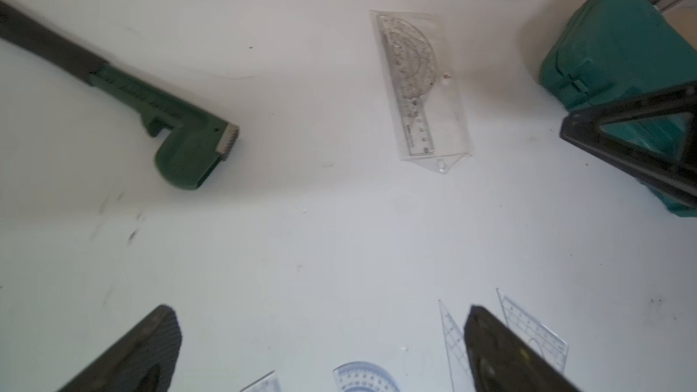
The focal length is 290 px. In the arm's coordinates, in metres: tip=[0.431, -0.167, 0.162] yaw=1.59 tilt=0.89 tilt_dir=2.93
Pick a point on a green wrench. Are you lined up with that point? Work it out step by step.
Green wrench: pixel (110, 87)
Spot straight below the gripper: (271, 298)
Gap right in the picture ≈ -0.138 m
Gap up in the picture ≈ 0.146 m
Picture right, in the arm's axes = (cos(yaw), sin(yaw)) = (cos(1.59), sin(1.59)) = (-0.019, 1.000)
Picture up, in the arm's axes = (-sin(yaw), cos(yaw)) = (-1.000, -0.019)
Move = gap right * picture right + gap up * picture up = -0.138 * (-0.019, 1.000) + 0.146 * (-1.000, -0.019) = (-0.143, -0.141) m
Target = tip + move = (0.431, -0.167) + (-0.143, -0.141) = (0.288, -0.308) m
Length of the move = sqrt((-0.143)^2 + (-0.141)^2) = 0.201 m
Lined up (within 0.02 m)? 0.201 >= 0.02, so no
